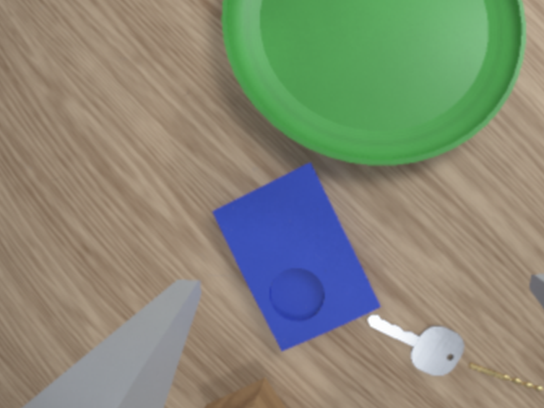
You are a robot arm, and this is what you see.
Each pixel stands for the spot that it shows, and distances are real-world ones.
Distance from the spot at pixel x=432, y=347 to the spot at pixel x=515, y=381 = 5.7 cm
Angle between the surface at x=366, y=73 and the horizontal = 0°
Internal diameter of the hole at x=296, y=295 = 2.8 cm
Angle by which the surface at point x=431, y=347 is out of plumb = 90°
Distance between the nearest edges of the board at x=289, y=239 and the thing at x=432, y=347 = 0.4 cm
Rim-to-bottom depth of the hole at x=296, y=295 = 0.6 cm
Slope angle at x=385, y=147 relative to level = 29°
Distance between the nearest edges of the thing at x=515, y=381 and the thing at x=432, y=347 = 0.8 cm
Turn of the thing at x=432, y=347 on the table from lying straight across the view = 28°
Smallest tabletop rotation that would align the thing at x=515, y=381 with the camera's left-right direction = 24°
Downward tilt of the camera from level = 82°
